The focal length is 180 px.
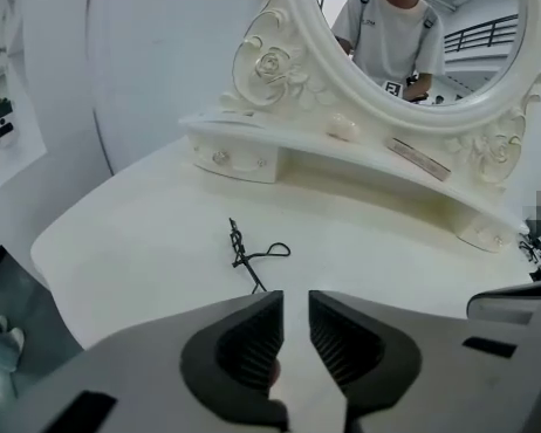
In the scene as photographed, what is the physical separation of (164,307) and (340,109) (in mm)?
385

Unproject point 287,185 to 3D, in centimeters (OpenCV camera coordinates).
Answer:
(3.0, -5.6, 31.1)

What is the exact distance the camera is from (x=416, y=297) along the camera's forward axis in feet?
0.528

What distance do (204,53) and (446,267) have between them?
63.6cm

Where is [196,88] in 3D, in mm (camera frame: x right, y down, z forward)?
(-194, -311, 367)

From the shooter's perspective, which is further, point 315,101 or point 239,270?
point 315,101

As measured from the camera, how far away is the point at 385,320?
5.5cm

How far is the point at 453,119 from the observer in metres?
0.191

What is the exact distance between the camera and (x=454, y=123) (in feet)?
0.634

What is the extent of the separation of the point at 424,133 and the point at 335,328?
37.3 cm

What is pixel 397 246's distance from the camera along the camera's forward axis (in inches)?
8.73

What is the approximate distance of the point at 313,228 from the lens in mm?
237

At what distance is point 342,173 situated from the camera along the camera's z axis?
1.165 feet

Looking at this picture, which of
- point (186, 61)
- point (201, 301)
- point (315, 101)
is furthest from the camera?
point (186, 61)

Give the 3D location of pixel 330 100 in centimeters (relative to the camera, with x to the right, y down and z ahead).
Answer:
(10.6, -21.6, 27.3)

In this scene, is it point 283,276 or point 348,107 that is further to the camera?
point 348,107

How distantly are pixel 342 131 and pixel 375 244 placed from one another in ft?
0.617

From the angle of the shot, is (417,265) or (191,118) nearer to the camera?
(417,265)

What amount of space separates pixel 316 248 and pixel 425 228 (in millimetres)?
234

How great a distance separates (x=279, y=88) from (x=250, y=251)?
29.5 cm

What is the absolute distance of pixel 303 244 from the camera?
0.217 m

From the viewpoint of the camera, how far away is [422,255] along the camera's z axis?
0.209 metres

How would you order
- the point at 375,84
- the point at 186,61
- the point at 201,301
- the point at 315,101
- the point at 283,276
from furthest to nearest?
the point at 186,61 → the point at 315,101 → the point at 375,84 → the point at 283,276 → the point at 201,301
